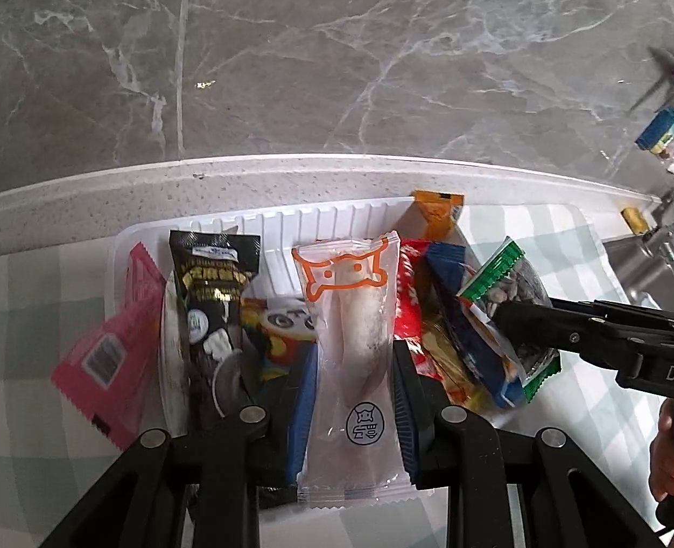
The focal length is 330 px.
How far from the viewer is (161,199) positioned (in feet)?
0.66

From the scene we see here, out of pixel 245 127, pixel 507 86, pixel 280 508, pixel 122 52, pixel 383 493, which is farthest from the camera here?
pixel 507 86

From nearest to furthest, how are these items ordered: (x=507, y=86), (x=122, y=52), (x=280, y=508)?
(x=122, y=52) < (x=280, y=508) < (x=507, y=86)

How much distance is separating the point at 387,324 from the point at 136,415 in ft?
0.39

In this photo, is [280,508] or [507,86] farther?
[507,86]

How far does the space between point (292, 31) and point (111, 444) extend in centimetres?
25.6

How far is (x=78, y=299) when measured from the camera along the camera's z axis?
0.597 ft

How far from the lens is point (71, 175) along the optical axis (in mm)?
164

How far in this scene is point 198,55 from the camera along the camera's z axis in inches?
5.50

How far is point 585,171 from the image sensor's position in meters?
0.38

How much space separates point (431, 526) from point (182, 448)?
187mm

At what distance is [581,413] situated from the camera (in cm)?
24.3

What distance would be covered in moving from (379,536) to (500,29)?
13.56 inches

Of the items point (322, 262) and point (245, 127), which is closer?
point (322, 262)

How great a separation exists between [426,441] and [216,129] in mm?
200

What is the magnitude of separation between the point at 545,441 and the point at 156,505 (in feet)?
0.29

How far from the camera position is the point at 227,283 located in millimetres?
158

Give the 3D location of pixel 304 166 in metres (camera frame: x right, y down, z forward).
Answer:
(-0.023, -0.076, 0.228)

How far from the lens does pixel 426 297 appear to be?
0.23 m

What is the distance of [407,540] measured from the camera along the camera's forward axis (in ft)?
0.53

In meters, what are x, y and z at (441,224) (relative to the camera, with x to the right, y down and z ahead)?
(0.082, -0.039, 0.253)

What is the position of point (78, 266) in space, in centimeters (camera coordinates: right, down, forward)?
(-18.8, -0.5, 19.0)
